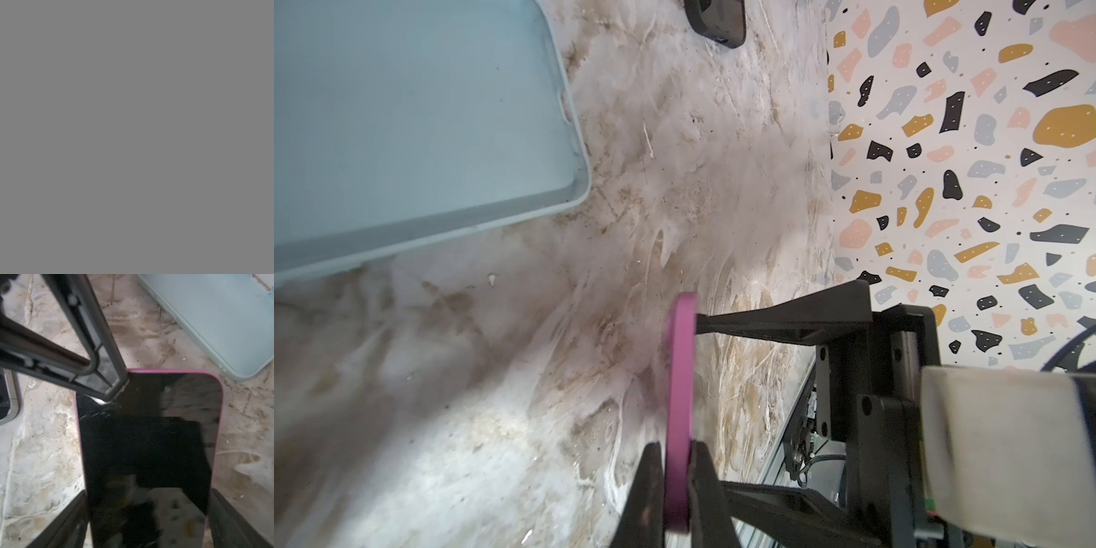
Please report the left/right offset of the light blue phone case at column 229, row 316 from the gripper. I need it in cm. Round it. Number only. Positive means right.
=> 7
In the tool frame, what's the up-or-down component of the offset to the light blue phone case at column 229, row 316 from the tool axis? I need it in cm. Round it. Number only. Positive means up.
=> 10
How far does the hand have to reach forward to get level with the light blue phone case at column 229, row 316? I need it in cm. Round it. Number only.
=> 10
